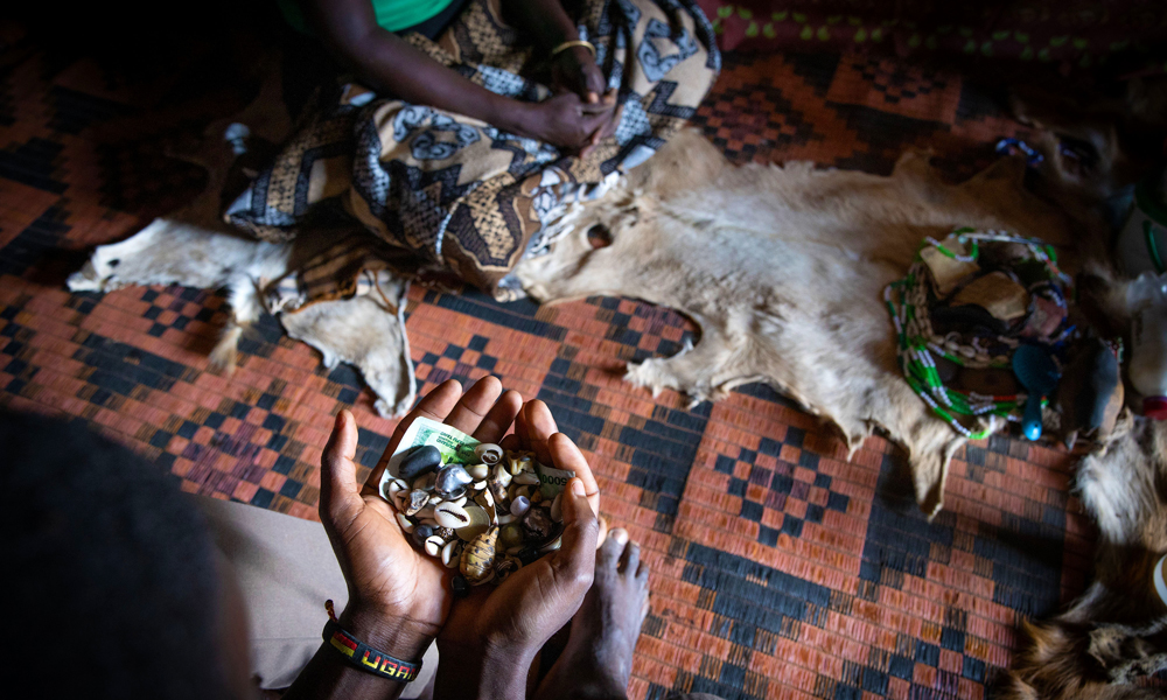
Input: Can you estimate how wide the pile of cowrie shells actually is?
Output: 4.4 inches
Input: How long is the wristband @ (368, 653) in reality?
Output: 2.5 inches
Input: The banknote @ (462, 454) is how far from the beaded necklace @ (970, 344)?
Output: 22.7 inches
